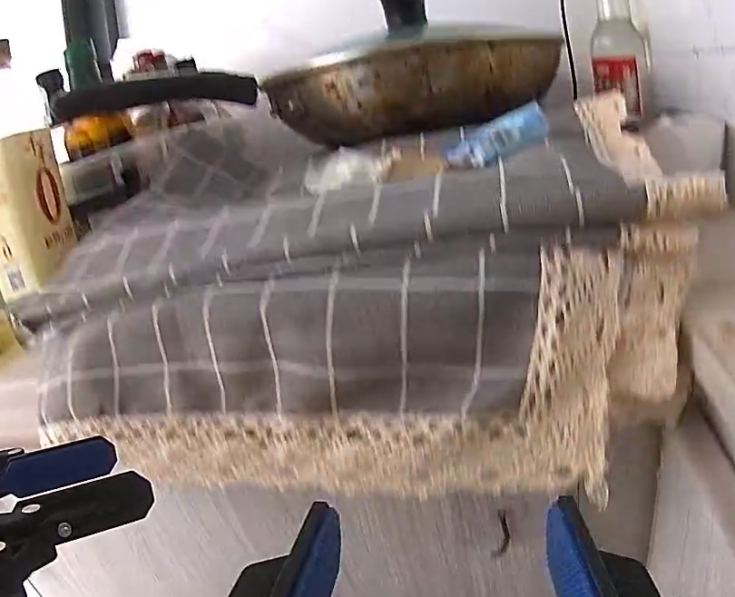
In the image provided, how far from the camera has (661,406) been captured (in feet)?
0.780

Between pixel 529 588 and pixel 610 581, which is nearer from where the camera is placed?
pixel 610 581

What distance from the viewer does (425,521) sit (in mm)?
314

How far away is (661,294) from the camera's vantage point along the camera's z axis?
0.227m

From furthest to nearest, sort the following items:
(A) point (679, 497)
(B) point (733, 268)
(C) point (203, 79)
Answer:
1. (C) point (203, 79)
2. (B) point (733, 268)
3. (A) point (679, 497)

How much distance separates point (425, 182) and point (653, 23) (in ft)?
1.526

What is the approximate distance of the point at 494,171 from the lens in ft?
0.900

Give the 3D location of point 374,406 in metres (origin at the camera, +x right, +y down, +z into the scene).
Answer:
(0.003, 0.048, 0.246)

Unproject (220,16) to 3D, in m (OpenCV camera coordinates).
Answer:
(-0.221, -0.409, 0.714)

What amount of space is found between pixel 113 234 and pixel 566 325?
29.6cm

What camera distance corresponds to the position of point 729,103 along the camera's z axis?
0.383 m

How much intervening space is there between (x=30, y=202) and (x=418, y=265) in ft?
1.125

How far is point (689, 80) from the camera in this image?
462 mm

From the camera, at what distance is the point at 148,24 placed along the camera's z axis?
0.733m

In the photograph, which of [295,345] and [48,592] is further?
[48,592]

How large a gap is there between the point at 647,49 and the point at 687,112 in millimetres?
130

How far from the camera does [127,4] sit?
725 mm

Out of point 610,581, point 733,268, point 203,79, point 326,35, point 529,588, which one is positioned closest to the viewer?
point 610,581

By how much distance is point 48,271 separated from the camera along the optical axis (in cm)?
40.9

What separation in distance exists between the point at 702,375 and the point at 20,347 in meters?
0.502

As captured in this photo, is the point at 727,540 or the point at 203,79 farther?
the point at 203,79

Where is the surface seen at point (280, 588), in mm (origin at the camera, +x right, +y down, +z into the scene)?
(-16, 48, 84)

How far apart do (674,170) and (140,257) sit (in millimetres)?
387
